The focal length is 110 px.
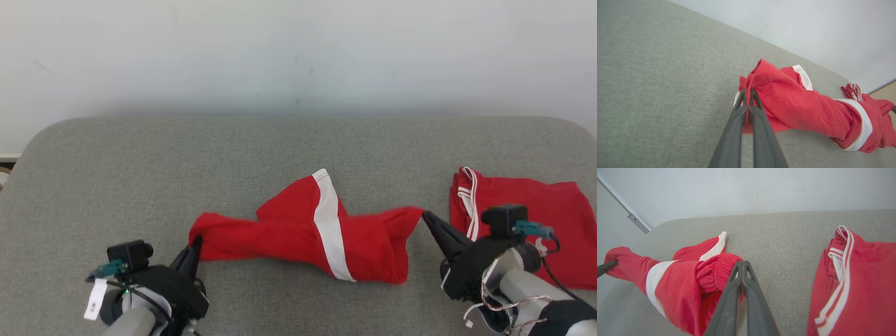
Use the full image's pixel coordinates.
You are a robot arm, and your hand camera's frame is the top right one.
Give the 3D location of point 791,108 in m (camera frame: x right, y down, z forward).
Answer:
(0.049, 0.030, 0.119)

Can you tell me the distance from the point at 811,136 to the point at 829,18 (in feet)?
1.80

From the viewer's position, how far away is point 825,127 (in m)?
0.14

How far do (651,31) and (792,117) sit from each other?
238 millimetres

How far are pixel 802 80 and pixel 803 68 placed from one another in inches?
3.94

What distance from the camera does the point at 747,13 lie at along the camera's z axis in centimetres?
45.2

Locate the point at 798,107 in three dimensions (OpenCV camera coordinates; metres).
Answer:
(0.056, 0.029, 0.121)

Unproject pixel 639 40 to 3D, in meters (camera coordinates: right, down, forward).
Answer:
(-0.149, -0.056, 0.153)

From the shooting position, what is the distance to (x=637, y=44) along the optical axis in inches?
5.83

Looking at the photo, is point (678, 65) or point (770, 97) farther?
point (678, 65)

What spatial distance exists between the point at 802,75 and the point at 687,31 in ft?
0.85

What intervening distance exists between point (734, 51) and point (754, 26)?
32.5 cm

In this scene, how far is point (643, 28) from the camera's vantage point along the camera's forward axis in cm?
17.0

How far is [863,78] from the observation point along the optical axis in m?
0.85

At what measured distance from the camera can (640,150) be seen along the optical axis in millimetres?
93

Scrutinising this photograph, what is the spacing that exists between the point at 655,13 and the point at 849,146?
1.331ft

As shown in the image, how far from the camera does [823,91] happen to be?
295 mm

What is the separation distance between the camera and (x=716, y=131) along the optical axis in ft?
0.42

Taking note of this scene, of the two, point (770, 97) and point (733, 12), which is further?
point (733, 12)

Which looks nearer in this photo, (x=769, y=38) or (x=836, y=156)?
(x=836, y=156)

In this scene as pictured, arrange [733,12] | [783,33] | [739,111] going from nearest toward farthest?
[739,111]
[733,12]
[783,33]

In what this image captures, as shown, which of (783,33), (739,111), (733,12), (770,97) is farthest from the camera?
(783,33)

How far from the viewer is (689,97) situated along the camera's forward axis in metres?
0.14
